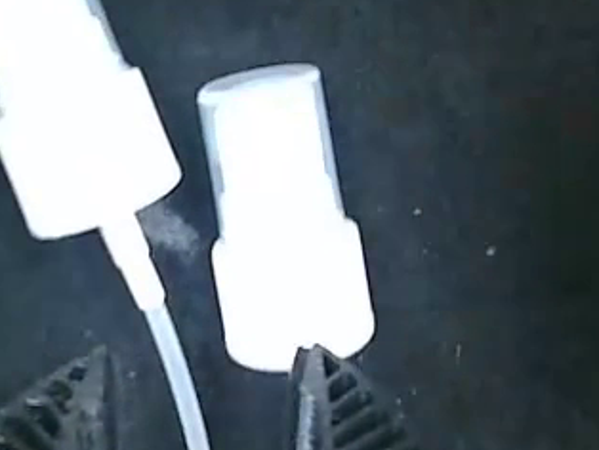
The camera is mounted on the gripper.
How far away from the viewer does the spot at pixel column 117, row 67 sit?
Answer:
12.8 centimeters
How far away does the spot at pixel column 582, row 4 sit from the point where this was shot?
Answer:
13.7 centimeters
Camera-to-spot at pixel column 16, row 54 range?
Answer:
12.4 centimeters
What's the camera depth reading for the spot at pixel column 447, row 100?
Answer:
13.8 centimeters
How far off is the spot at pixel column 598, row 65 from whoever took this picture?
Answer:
14.1 centimeters
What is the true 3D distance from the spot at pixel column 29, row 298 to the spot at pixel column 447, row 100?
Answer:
7.3 centimeters
